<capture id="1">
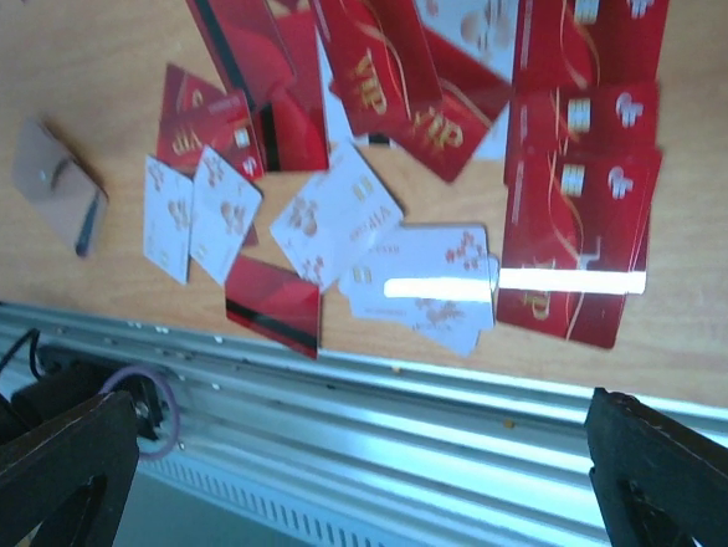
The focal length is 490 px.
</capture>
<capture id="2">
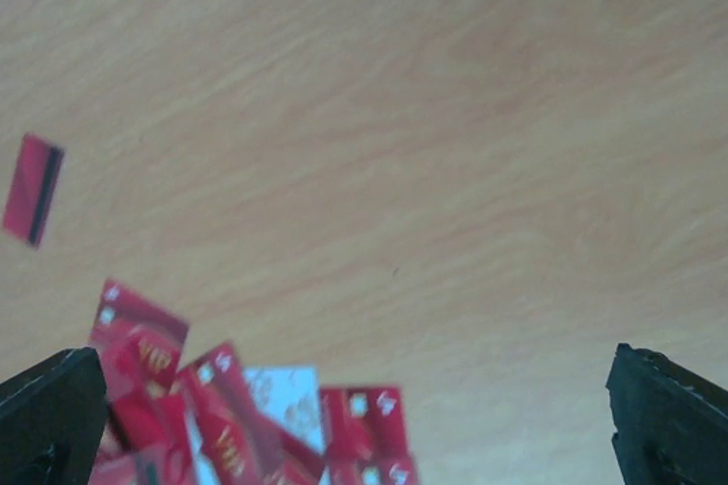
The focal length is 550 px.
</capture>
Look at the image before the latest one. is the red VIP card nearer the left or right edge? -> Right
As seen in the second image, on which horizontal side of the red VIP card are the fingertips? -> Right
